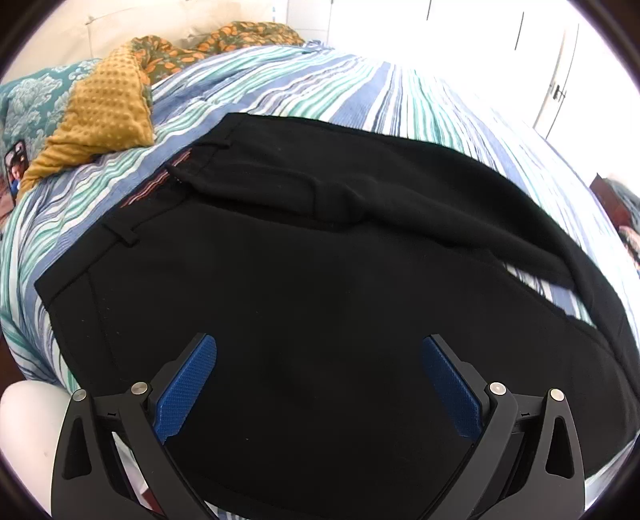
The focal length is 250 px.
Can you tell how far the spot at (324, 157) is from the camera? Answer in cm. Just the number.
Answer: 22.8
How far does the spot at (508, 207) lie from the point of view of this shot? Answer in cm. Just the number.
Answer: 21.4
how much further is the spot at (348, 67) than the spot at (271, 164) from the cam
Answer in cm. Just the number.
Answer: 47.2
What distance is there between the spot at (143, 100) and the spot at (324, 157)? Answer in cm. Just the number.
Answer: 30.2
Tell me the distance between the camera and the spot at (143, 100). Answer in cm. Just the number.
Answer: 23.6
How far does the camera sit from the spot at (387, 315)? Answer in cm. Just the number.
Answer: 13.0
please estimate depth for the spot at (222, 148)
Answer in cm. Just the number.
Answer: 22.4
